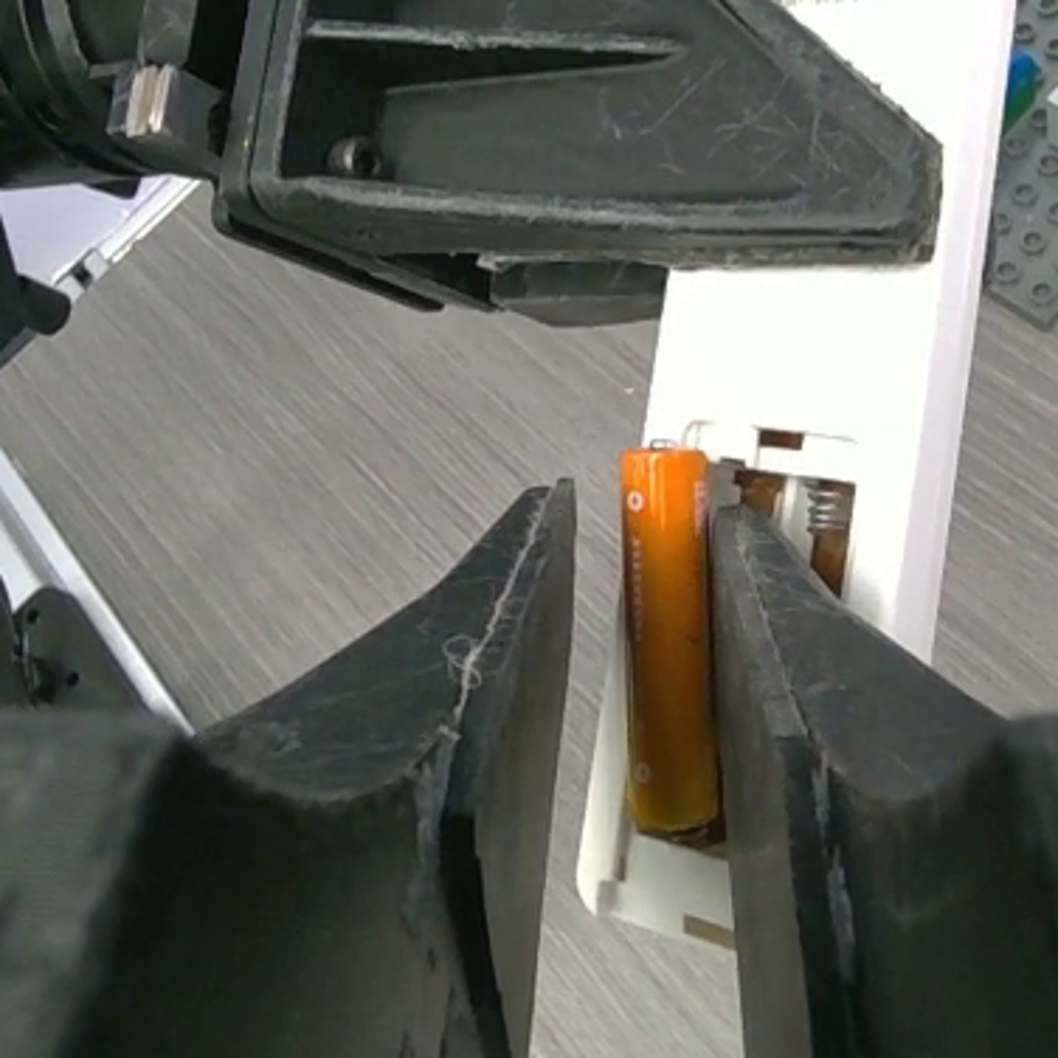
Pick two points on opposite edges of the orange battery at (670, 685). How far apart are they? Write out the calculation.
Physical size ≈ 4.5 cm
Opposite edges: (663, 448), (676, 836)
Size in pixels = √((676 − 663)² + (836 − 448)²) = 388 px
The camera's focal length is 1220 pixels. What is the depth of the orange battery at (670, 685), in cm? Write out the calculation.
Depth = focal length × physical size ÷ size in pixels = 1220 × 4.5 ÷ 388 = 14.1 cm
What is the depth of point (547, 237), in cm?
14.9
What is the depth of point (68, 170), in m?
0.22
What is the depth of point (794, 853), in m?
0.07
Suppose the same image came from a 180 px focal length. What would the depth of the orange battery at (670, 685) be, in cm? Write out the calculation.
Depth = focal length × physical size ÷ size in pixels = 180 × 4.5 ÷ 388 = 2.1 cm
